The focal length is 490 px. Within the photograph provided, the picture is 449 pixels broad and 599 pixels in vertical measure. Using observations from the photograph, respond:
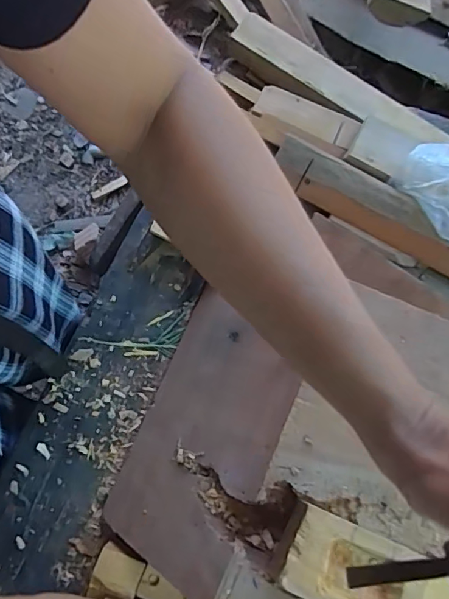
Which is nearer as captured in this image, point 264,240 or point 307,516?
point 264,240

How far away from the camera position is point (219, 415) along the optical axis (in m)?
0.49

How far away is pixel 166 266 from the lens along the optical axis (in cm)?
63.0

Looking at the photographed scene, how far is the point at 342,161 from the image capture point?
1.930 ft

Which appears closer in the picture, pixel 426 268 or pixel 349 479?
pixel 349 479

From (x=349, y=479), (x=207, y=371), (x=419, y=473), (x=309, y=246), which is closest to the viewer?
(x=419, y=473)

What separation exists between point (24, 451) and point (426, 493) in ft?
1.66

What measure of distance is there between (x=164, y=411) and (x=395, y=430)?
0.39 metres

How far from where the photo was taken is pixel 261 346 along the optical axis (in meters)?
0.49

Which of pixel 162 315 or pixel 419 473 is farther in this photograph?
pixel 162 315

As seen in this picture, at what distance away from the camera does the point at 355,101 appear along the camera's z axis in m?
0.64

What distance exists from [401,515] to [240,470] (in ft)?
0.47

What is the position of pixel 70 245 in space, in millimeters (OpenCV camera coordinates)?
(-395, -134, 1272)

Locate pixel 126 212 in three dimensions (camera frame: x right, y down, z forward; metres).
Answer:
(-0.135, -0.117, 0.684)

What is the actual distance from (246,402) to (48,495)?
10.62 inches

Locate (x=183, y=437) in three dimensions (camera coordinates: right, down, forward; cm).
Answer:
(-4.3, 14.9, 51.2)

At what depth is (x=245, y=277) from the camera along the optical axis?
25.5 centimetres

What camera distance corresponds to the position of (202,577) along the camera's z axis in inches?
16.22

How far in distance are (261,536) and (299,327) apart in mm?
281

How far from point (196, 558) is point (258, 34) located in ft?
2.09

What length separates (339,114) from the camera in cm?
62.8

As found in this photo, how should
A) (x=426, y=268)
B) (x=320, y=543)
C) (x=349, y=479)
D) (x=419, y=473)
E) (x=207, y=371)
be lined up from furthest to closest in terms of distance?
1. (x=426, y=268)
2. (x=207, y=371)
3. (x=349, y=479)
4. (x=320, y=543)
5. (x=419, y=473)

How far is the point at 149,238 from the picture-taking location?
613 millimetres
